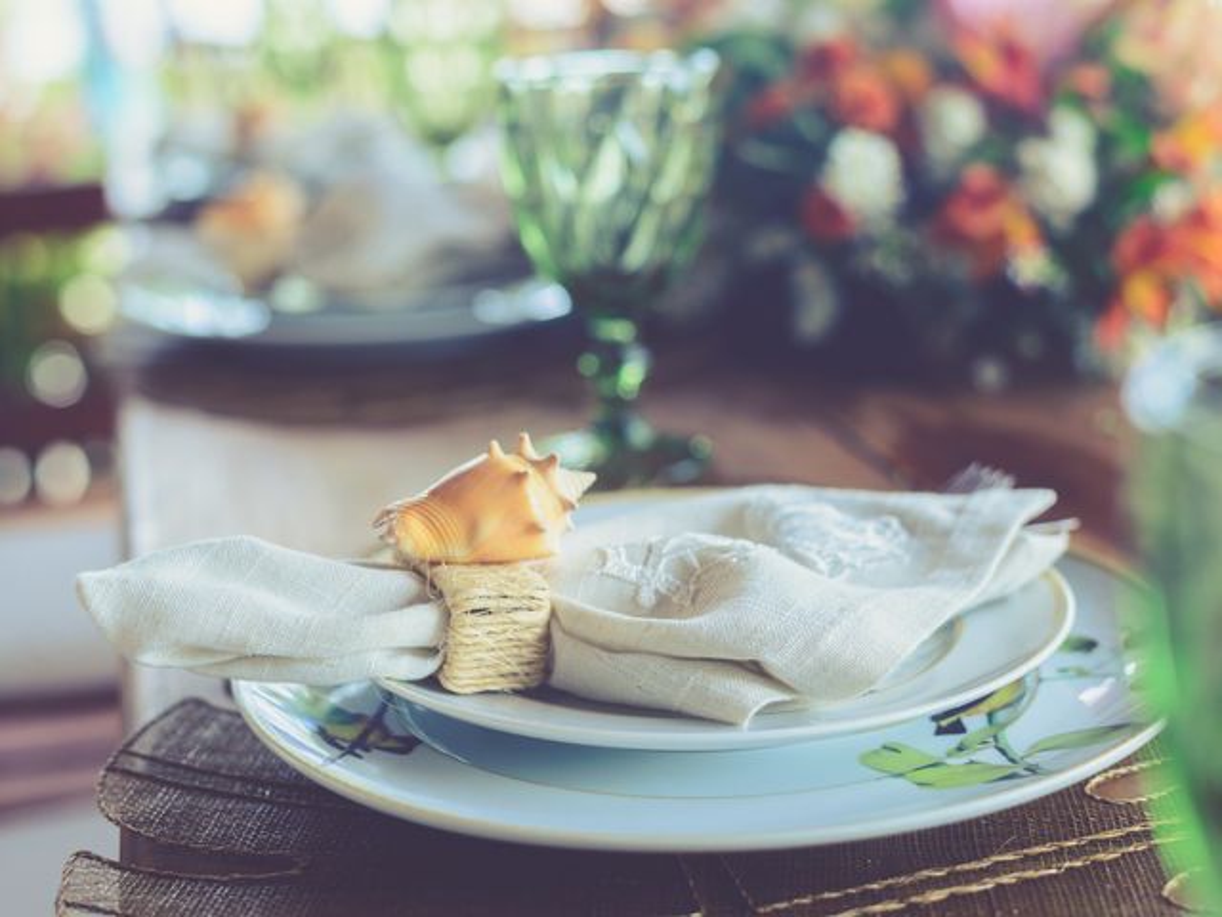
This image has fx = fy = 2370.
The green glass goblet at (611,222) measures 7.9 cm across.
The real-world length of the white linen napkin at (621,600) comes to approximately 26.2 cm.
Of the conch shell at (487,511) and the green glass goblet at (611,222), the camera is farther from the green glass goblet.
The actual length of the white dinner plate at (747,780) is close to 23.1 cm.
Judging from the image, the green glass goblet at (611,222) is about 18.9 cm long.
